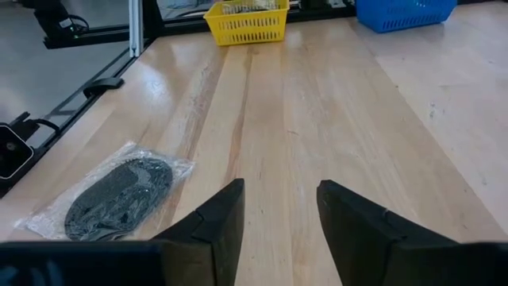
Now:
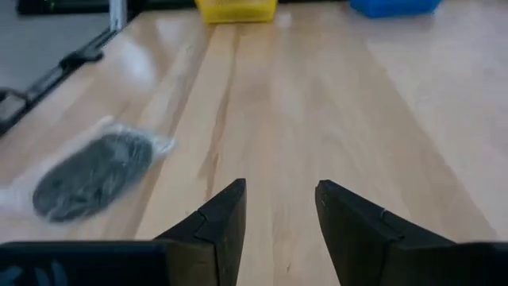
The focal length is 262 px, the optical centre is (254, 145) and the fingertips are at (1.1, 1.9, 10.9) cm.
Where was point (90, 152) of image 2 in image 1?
[115, 178]
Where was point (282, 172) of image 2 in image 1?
[298, 189]
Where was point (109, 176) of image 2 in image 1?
[134, 201]
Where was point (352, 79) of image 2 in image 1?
[363, 94]
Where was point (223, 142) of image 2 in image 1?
[240, 162]
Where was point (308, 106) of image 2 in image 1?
[321, 123]
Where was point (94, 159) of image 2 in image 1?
[119, 185]
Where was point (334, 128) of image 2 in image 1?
[347, 143]
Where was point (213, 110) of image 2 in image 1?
[228, 131]
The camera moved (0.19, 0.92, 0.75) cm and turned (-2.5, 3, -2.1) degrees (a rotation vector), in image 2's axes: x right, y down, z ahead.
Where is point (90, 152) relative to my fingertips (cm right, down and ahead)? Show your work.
Same point in image 1: (115, 178)
Lens distortion: small
Corrected for the turn = (115, 178) rotated by (2.5, -3, 2.1) degrees = (97, 162)
Disparity in y = 162 − 152 = 10 px
Pixels from centre = 162 − 145 = 17 px
Depth = (focal length × move down − pixels from centre × move ahead) ÷ disparity = (262 × 0.92 − 17 × 0.75) ÷ 10 = (241.04 − 12.75) ÷ 10 = 228.29 ÷ 10 = 22.8 cm
Right of the camera ≈ -14.5 cm
Down from the camera ≈ 0.6 cm
Offset = (right, down, depth) − fingertips = (-14.5, 0.6, 22.8) − (1.1, 1.9, 10.9) = (-15.6, -1.3, 11.9) cm
Between the fingers? no
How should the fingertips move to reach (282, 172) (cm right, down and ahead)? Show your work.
Same point in image 1: (298, 189)
Lens distortion: small
Corrected for the turn = (298, 189) rotated by (2.5, -3, 2.1) degrees = (282, 178)
Disparity in y = 178 − 172 = 6 px, too small to triangulate
Estimated depth ≈ 21.3 cm
Right of the camera = (x − centre x) × depth ÷ focal length = (282 − 254) × 21.3 ÷ 262 = 2.3 cm
Down from the camera = (y − centre y) × depth ÷ focal length = (172 − 145) × 21.3 ÷ 262 = 2.2 cm
Offset = (right, down, depth) − fingertips = (2.3, 2.2, 21.3) − (1.1, 1.9, 10.9) = (1.2, 0.3, 10.4) cm
Between the fingers? no
